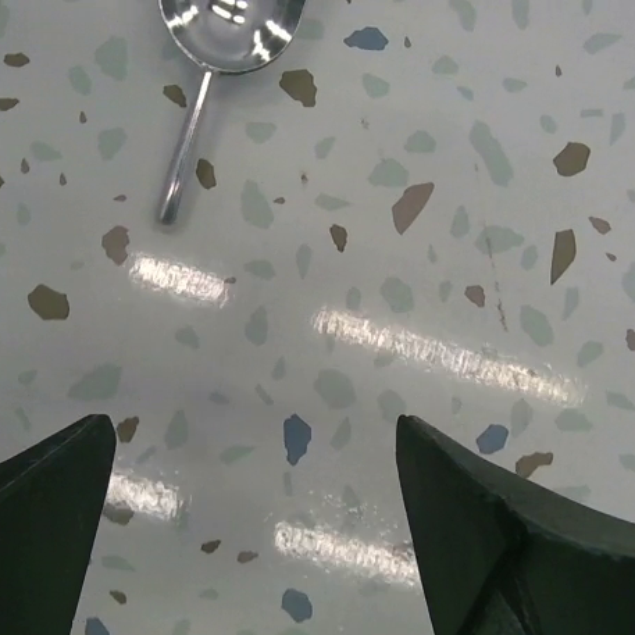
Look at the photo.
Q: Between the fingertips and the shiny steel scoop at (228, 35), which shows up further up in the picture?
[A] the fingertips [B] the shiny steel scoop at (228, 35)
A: [B] the shiny steel scoop at (228, 35)
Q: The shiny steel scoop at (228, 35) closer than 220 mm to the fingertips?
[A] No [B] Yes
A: [B] Yes
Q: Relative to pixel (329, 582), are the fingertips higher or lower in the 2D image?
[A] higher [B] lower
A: [A] higher
